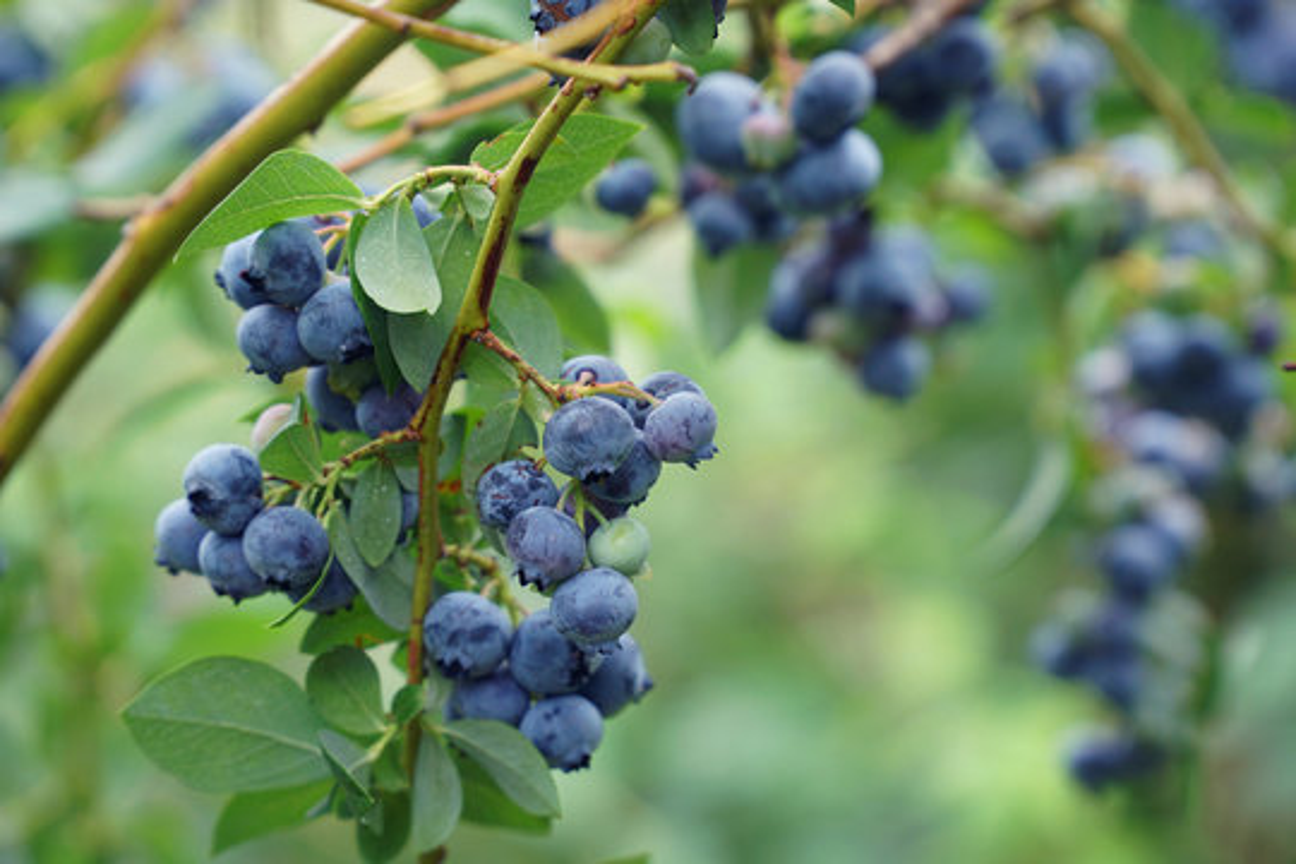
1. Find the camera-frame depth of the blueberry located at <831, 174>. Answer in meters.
From the lens, the blueberry located at <831, 174> is about 0.309 meters away.
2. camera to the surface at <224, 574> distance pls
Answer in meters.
The surface at <224, 574> sits 0.252 meters from the camera.
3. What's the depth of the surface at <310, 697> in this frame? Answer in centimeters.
The surface at <310, 697> has a depth from the camera of 26.0 centimeters.
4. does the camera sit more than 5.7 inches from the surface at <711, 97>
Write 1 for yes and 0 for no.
1
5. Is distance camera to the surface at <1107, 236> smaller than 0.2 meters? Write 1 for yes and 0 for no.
0
